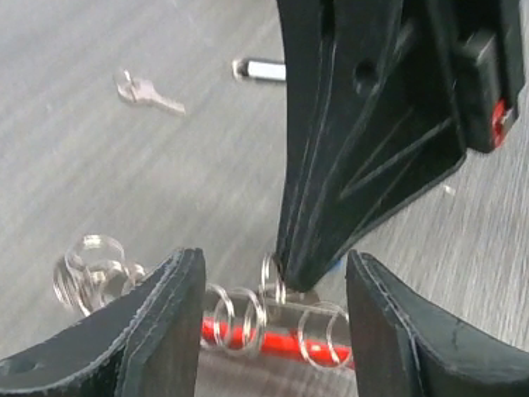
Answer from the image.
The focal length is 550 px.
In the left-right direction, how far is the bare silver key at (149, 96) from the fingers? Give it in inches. 3.7 inches to the left, approximately.
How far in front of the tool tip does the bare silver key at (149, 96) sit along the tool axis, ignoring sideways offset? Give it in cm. Something like 23.0 centimeters.
